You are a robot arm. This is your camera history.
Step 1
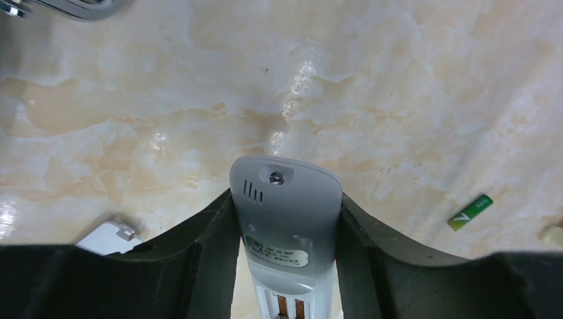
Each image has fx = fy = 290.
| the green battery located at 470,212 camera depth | 263 mm |
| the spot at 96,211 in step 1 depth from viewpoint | 172 mm |
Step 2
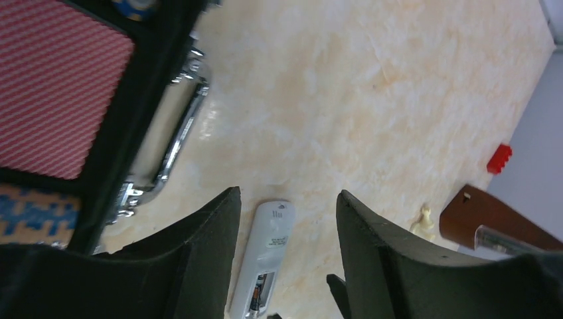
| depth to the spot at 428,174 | 483 mm |
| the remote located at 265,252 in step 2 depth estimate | 286 mm |
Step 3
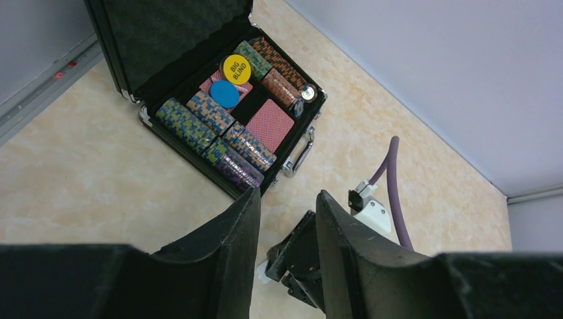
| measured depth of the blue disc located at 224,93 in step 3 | 470 mm |
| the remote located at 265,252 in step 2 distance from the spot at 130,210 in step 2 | 144 mm |
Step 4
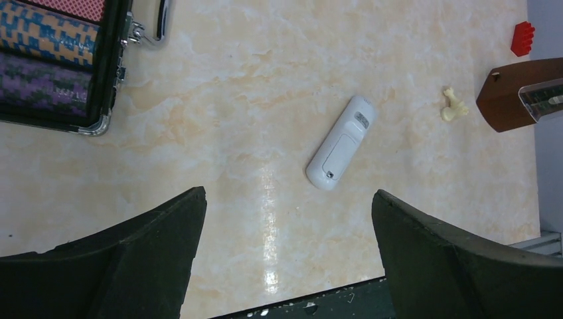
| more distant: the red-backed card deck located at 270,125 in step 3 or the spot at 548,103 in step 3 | the spot at 548,103 in step 3 |
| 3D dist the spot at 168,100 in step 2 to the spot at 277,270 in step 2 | 206 mm |
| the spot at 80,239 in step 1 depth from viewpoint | 178 mm |
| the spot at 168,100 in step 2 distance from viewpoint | 198 mm |
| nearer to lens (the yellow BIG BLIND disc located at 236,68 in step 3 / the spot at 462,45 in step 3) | the yellow BIG BLIND disc located at 236,68 in step 3 |
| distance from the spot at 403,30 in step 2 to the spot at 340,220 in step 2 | 278 mm |
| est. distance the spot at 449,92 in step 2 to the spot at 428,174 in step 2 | 137 mm |
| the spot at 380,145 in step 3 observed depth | 685 mm |
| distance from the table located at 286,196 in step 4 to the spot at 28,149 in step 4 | 261 mm |
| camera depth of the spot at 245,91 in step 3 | 502 mm |
